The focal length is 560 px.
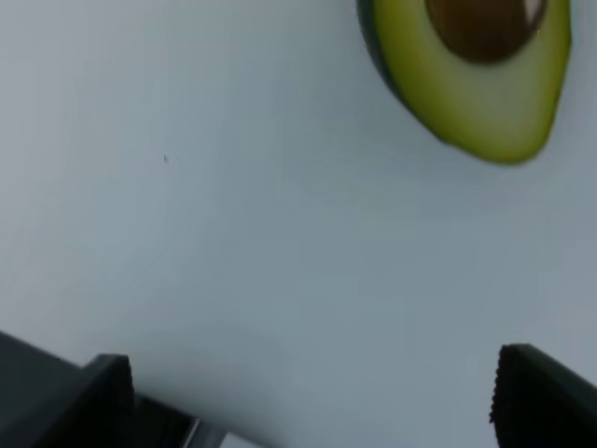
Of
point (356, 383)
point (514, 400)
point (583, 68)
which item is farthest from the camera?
point (356, 383)

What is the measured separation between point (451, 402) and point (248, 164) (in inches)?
5.33

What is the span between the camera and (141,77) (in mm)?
209

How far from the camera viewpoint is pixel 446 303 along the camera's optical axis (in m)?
0.233

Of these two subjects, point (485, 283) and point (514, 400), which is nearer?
point (514, 400)

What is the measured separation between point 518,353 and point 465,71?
0.291 ft

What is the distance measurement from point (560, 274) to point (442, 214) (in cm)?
5.4

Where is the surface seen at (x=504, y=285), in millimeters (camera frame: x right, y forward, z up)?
(81, 230, -23)

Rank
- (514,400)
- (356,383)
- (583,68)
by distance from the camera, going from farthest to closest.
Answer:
(356,383) > (583,68) > (514,400)

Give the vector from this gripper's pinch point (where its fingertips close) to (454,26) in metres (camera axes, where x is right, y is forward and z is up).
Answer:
(0.039, 0.036, 0.087)

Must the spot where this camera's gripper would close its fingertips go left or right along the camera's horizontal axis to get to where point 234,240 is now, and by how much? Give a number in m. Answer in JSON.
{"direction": "left", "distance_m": 0.031}

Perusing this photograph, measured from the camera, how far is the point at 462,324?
9.29 inches

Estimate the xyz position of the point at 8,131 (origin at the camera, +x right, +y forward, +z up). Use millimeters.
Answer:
(-112, 217, 37)

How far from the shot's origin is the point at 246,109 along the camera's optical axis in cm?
21.1

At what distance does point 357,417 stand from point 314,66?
0.151m

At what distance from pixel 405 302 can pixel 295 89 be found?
0.097 metres

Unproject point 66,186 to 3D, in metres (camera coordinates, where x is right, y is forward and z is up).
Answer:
(-0.093, 0.223, 0.016)

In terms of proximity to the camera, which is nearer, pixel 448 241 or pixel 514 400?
pixel 514 400

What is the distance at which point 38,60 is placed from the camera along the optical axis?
0.208 metres

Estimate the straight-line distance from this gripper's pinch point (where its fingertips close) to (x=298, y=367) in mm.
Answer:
125

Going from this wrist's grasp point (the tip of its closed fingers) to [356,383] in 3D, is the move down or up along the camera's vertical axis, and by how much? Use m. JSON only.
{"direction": "down", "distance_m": 0.037}

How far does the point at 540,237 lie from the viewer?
224 millimetres

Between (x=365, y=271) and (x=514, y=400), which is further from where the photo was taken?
(x=365, y=271)

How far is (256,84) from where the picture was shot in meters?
0.208

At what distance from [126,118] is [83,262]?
64mm

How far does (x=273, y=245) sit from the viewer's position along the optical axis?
0.748 feet

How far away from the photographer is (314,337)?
0.788 ft
